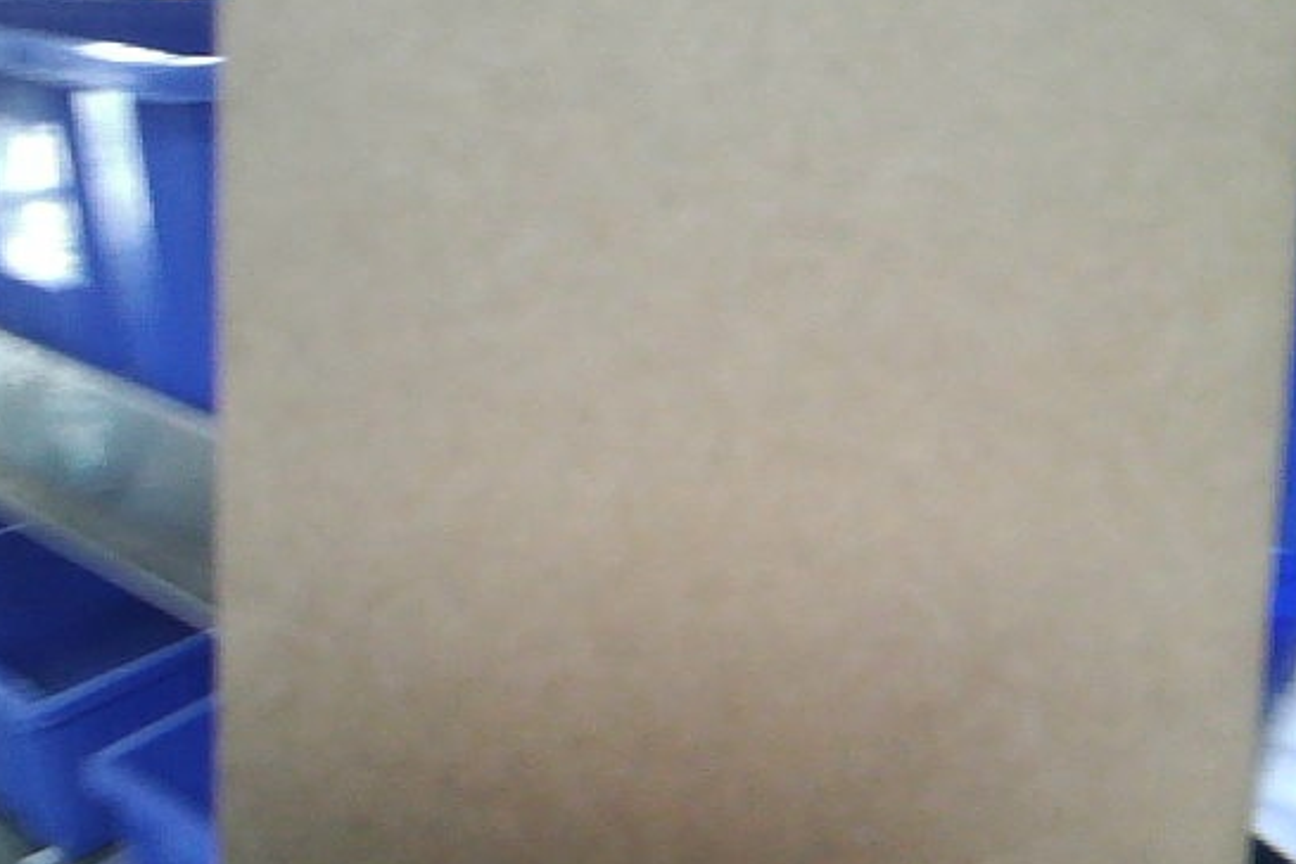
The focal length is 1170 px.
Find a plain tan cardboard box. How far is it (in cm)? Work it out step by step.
Position in the image: (746, 544)
Edge pixels: (219, 541), (1268, 541)
Apparent size = 1268 - 219 = 1049 px
Actual size ≈ 6.6 cm
Distance from the camera = focal length × actual size / apparent size = 1170 × 6.6 / 1049 = 7.4 cm
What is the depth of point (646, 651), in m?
0.072
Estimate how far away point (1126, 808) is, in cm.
7.4
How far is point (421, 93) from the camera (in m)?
0.071
